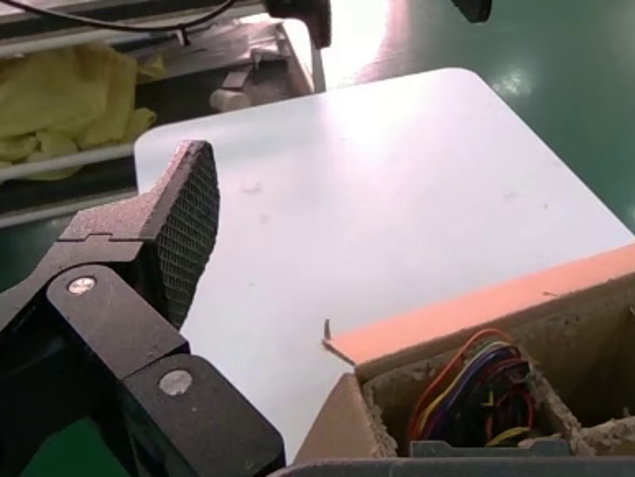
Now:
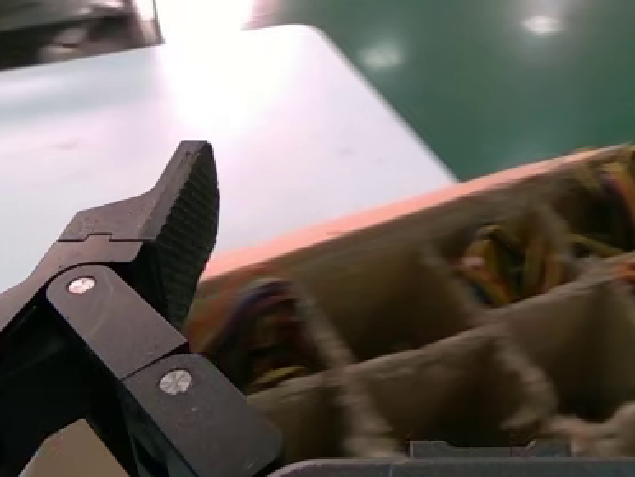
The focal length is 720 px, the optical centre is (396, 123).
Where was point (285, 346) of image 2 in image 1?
[510, 403]
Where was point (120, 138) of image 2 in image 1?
[299, 183]
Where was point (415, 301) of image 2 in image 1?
[622, 360]
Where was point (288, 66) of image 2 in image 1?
[451, 111]
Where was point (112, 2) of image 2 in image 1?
[270, 46]
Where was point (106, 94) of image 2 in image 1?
[282, 140]
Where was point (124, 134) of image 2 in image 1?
[302, 178]
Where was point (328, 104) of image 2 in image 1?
[489, 148]
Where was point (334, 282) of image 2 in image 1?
[546, 340]
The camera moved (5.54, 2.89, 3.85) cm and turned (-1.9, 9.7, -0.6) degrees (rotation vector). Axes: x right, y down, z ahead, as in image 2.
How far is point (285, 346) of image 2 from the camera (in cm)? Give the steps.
Same point in image 1: (510, 403)
Lens distortion: small
Without the rotation = (510, 403) rotated by (1.9, -9.7, 0.6) degrees = (384, 373)
Disparity in x = 384 - 285 = 99 px
Pixels from centre = 384 - 396 = -12 px
Depth = (focal length * move right - pixels from centre * move ahead) / disparity = (720 * 5.54 - (-12) * 3.85) / 99 = (3988.8 - (-46.2)) / 99 = 4035 / 99 = 40.8 cm
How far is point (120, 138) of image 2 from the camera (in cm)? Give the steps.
Same point in image 1: (299, 183)
Lens distortion: small
Without the rotation = (299, 183) rotated by (1.9, -9.7, 0.6) degrees = (171, 159)
Disparity in x = 171 - 120 = 51 px
Pixels from centre = 171 - 396 = -225 px
Depth = (focal length * move right - pixels from centre * move ahead) / disparity = (720 * 5.54 - (-225) * 3.85) / 51 = (3988.8 - (-866.25)) / 51 = 4855.05 / 51 = 95.2 cm
